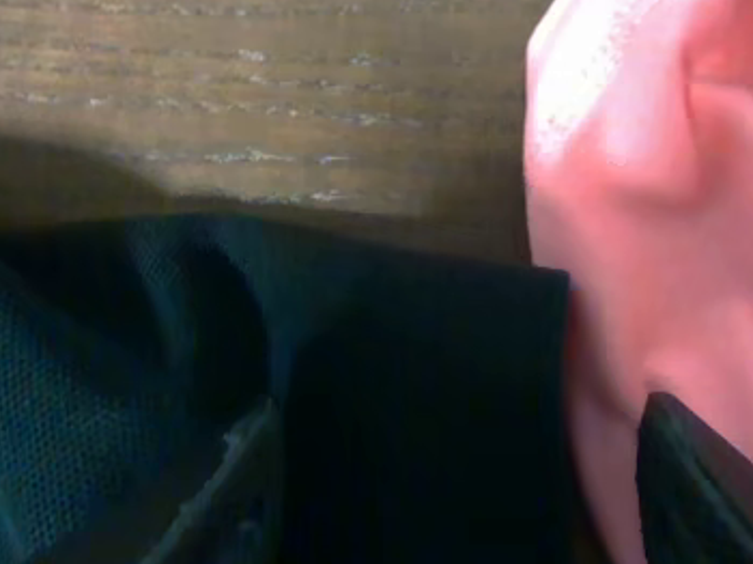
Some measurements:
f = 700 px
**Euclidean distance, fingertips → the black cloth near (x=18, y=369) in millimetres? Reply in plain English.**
59 millimeters, roughly.

